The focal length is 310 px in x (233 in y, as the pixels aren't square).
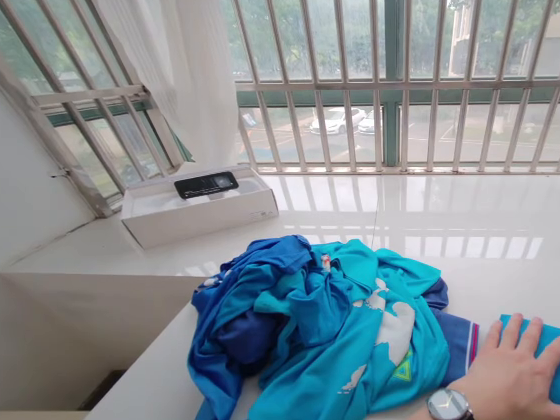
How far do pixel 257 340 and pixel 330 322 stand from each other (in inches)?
3.60

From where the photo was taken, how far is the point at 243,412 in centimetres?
39.5

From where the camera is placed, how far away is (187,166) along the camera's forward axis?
1388mm

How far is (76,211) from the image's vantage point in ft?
3.771

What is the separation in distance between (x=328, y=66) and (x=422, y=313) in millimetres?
1021

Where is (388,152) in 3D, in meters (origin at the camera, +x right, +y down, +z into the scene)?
(0.418, -0.300, 1.140)

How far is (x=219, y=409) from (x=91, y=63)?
1.175 metres

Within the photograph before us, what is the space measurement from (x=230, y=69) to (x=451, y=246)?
1287 millimetres

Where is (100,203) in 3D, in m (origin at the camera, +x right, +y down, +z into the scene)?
(-0.521, -0.033, 1.209)

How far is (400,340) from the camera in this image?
0.387 m

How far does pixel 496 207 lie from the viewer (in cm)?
111.0

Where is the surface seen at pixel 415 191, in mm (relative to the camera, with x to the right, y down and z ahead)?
(555, -101, 1184)

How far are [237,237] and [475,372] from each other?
0.777m

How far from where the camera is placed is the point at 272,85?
3.588 ft

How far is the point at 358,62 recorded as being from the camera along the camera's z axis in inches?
39.40

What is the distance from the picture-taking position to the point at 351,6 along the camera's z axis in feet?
2.977

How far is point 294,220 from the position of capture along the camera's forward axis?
5.226ft
